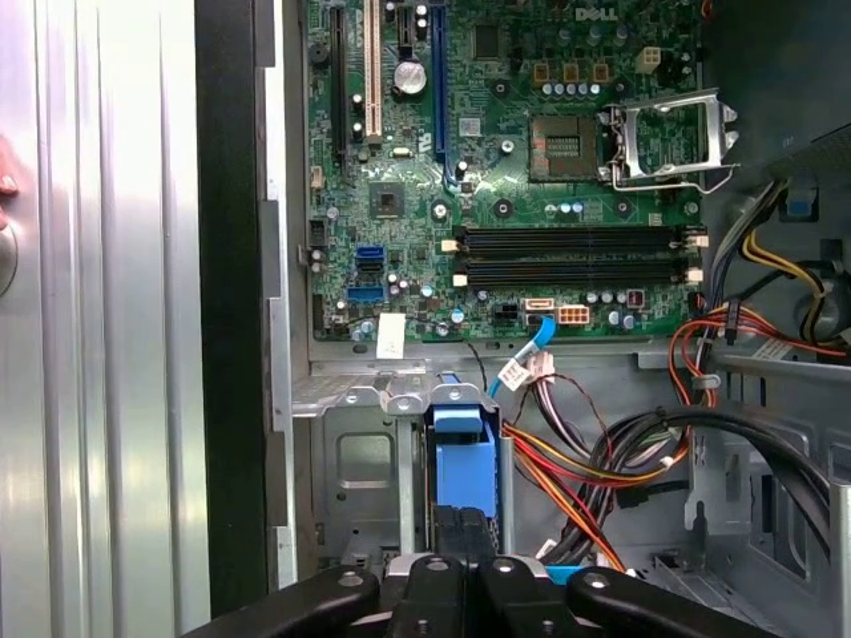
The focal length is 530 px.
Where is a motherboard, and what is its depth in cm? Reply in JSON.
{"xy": [495, 193], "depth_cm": 32.6}
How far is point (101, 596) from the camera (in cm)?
33.9
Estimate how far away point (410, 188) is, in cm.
32.4
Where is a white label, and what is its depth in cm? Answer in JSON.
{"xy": [391, 322], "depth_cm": 26.9}
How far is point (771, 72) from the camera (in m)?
0.272
